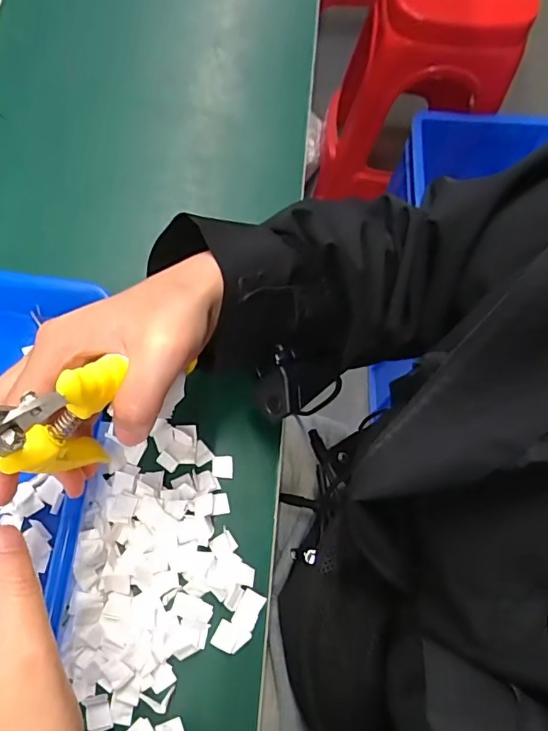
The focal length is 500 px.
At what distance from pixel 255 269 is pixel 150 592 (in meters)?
0.20

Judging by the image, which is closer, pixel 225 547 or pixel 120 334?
pixel 120 334

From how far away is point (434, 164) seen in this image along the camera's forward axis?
122.5 cm

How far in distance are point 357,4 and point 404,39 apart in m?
0.63

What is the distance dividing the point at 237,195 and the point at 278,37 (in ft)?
0.70

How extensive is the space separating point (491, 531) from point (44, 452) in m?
0.21

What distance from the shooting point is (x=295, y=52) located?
1.892 ft

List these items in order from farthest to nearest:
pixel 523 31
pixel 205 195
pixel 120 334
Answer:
pixel 523 31 > pixel 205 195 > pixel 120 334

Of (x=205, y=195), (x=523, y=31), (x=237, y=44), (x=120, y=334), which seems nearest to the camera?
(x=120, y=334)

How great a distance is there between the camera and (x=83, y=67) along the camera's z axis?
0.49 meters

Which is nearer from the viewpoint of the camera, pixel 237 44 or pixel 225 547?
pixel 225 547

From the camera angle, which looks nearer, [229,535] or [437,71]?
[229,535]

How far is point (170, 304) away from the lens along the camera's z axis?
0.23 meters

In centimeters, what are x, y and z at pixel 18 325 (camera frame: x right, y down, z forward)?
(-19.0, -2.5, 34.7)

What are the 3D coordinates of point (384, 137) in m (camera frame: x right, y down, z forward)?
(0.270, -0.595, 1.661)

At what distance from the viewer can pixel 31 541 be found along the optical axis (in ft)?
0.90

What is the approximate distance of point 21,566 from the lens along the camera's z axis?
0.17 metres

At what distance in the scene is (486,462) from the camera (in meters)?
0.23

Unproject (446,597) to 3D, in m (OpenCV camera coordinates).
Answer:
(0.090, 0.131, 0.270)

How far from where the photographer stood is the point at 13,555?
0.579ft

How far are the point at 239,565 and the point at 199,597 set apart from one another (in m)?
0.03

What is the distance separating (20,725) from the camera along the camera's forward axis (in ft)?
0.48

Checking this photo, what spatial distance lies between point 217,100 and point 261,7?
0.471ft
